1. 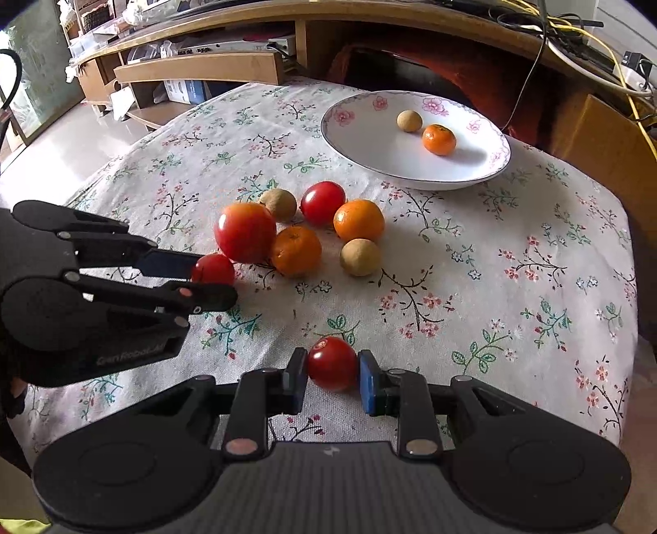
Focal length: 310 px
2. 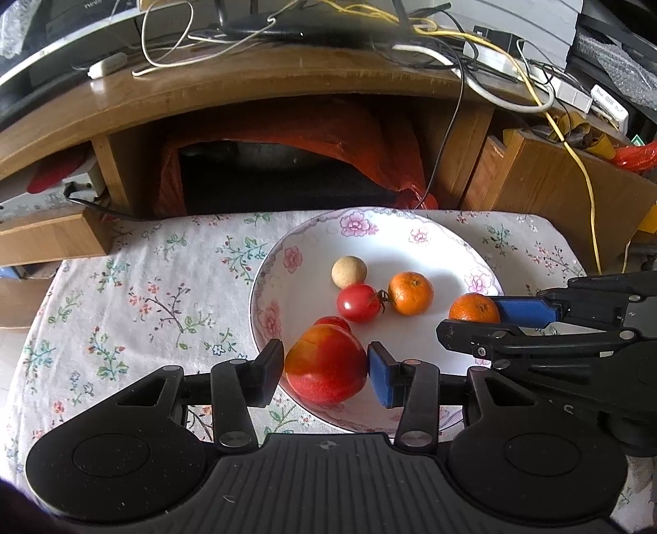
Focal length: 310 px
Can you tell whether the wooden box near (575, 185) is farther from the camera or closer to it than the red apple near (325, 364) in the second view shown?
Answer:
Farther.
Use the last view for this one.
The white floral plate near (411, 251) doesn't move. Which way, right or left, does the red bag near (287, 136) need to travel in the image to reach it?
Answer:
Right.
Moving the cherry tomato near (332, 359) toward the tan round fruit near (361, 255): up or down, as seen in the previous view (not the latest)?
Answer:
Up.
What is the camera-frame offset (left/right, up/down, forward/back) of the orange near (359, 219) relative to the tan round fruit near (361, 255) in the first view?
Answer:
0 millimeters to the left; 24 millimeters up; 8 millimeters forward.
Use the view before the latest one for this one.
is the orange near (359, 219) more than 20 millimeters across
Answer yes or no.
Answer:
Yes.
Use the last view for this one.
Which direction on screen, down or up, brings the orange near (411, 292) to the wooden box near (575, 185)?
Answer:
Up.
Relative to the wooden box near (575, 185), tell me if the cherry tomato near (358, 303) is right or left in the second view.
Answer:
Left.
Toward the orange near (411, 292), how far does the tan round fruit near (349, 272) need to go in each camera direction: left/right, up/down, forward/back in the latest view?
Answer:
42 millimeters to the right; 14 millimeters down; 12 millimeters back.
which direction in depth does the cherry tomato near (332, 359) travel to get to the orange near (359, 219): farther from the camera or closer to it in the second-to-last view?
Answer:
Farther.
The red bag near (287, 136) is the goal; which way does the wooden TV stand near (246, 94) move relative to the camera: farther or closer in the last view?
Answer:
Farther.
